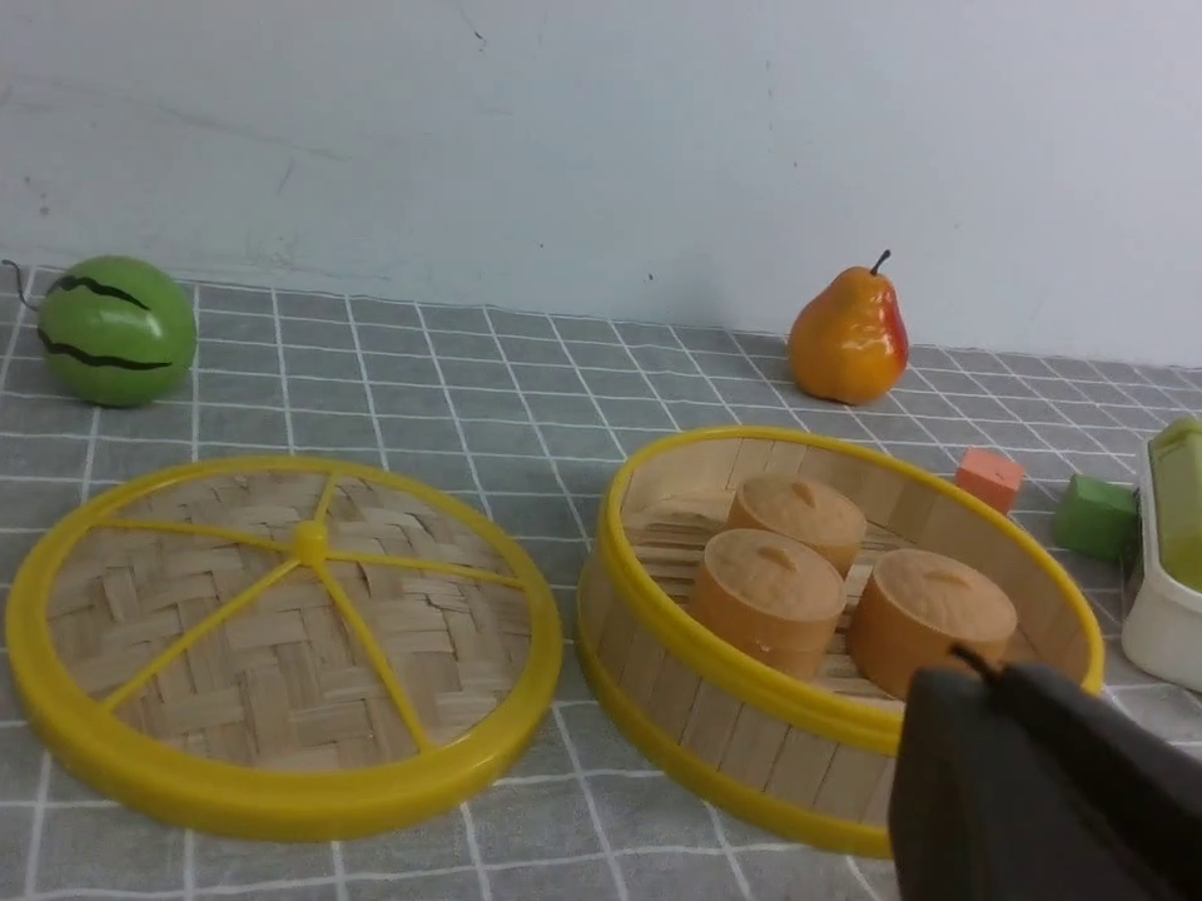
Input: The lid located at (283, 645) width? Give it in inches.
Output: 8.4 in
